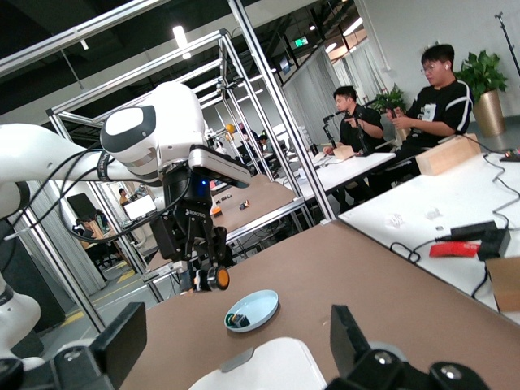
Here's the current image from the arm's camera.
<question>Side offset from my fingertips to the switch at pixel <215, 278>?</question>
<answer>left: 5.9 centimeters</answer>
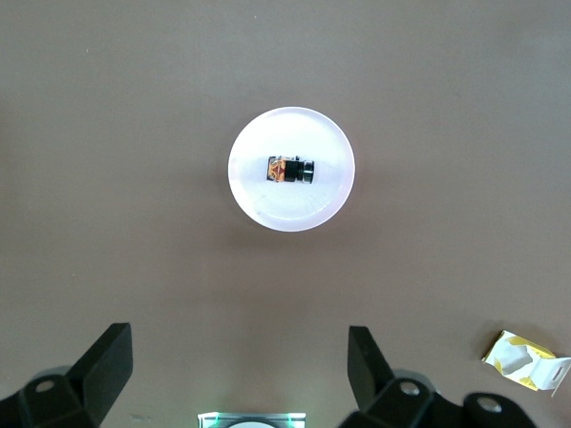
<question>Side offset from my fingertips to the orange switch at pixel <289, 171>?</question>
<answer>right: 4.6 centimeters</answer>
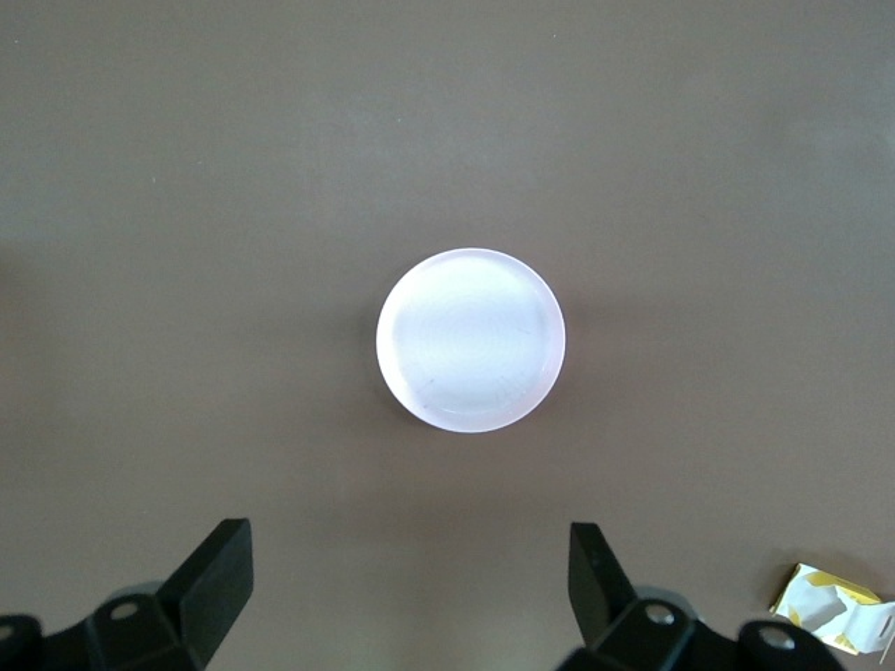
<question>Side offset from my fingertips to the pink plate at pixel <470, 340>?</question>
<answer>right: 3.4 centimeters</answer>
